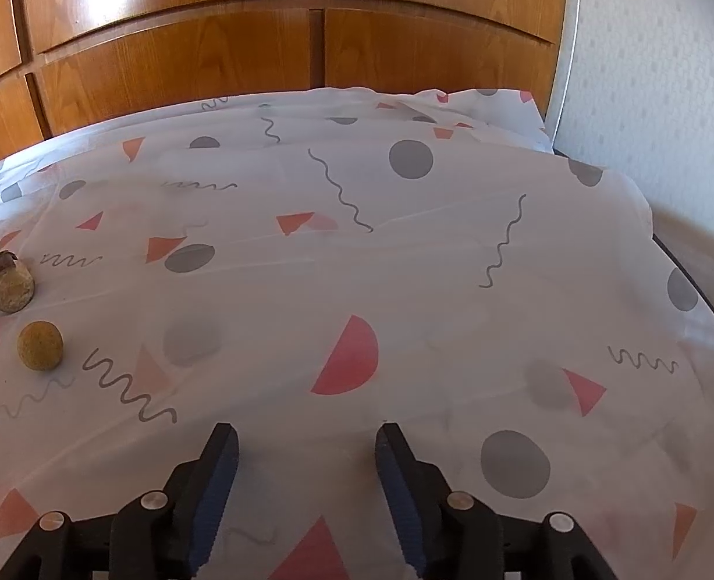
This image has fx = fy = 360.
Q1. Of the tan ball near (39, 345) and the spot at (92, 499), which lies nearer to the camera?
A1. spot at (92, 499)

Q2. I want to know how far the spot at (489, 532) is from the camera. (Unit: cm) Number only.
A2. 6.1

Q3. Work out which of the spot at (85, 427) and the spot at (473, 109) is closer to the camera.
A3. spot at (85, 427)

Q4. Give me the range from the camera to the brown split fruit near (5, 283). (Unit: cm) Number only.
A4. 13.5

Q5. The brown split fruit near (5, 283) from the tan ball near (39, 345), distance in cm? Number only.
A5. 7.4

